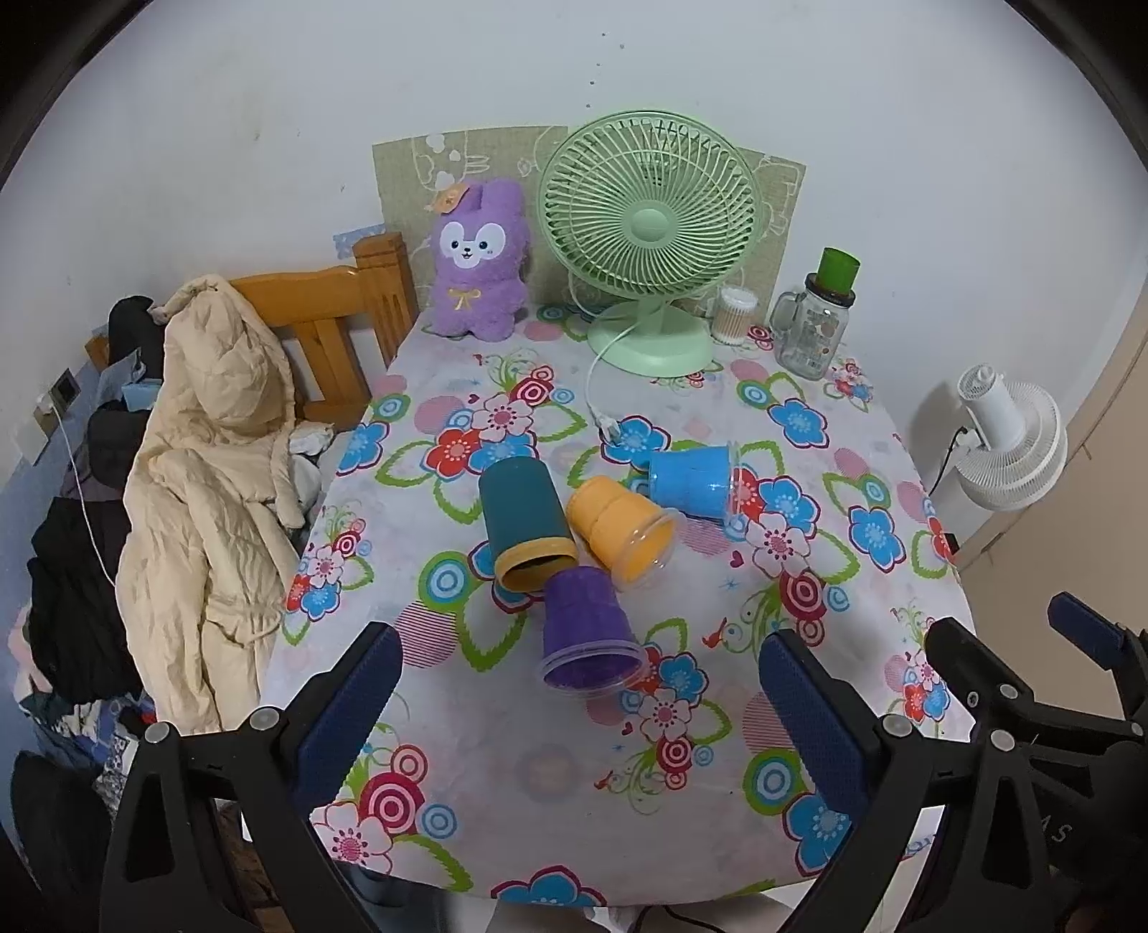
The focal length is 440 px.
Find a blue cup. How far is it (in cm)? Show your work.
Position in the image: (697, 478)
Edge pixels: (648, 485), (730, 485)
Size in pixels = 730 − 648 = 82 px
True size ≈ 7.2 cm
Distance from the camera = focal length × true size / size in pixels = 440 × 7.2 / 82 = 38.6 cm
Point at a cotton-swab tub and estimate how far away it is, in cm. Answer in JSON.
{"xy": [732, 313], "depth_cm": 55.6}
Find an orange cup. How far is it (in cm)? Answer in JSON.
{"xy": [621, 528], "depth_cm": 32.6}
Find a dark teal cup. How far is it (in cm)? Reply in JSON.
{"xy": [524, 521], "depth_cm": 34.0}
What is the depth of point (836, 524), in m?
0.408
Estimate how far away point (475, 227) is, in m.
0.481
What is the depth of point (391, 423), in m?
0.482
